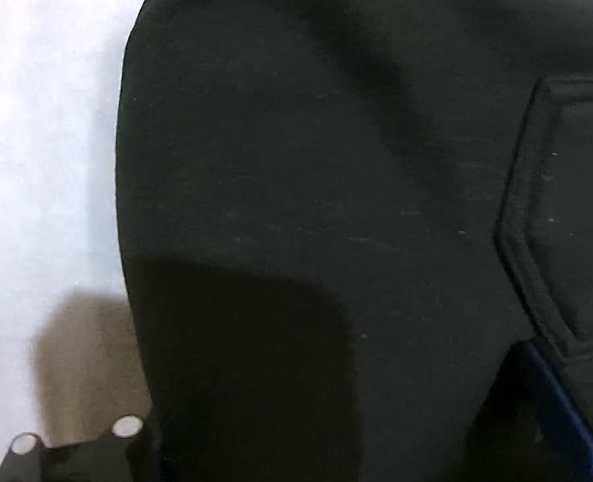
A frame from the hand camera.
How far off is the black pants at [353, 218] from whoever took this picture?
10.4cm.

i need the depth for the point at [150, 90]
11.1cm.

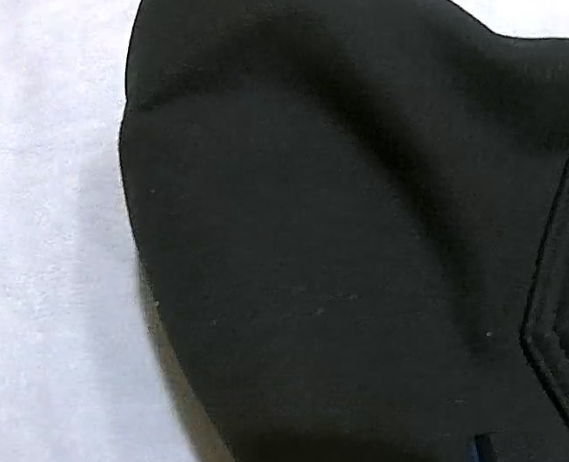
How far off is the point at [21, 433] from whoever took this picture?
15.4cm.

i need the depth for the point at [129, 382]
15.9cm.

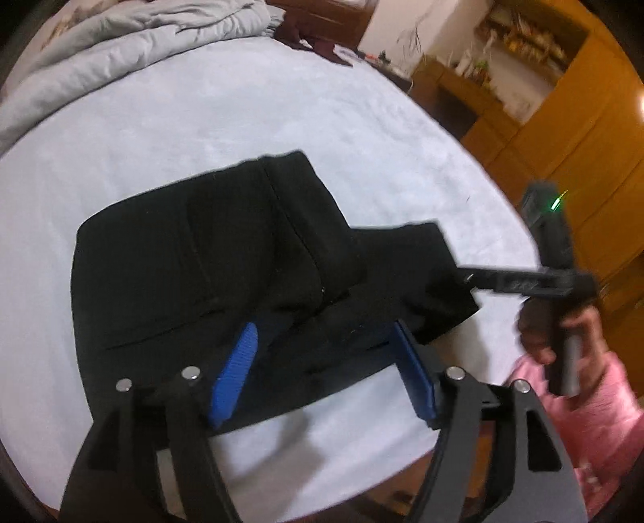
How far off is the black pants at [209, 273] from whoever took this picture?
16.7cm.

i need the depth for the point at [469, 148]
147.8cm.

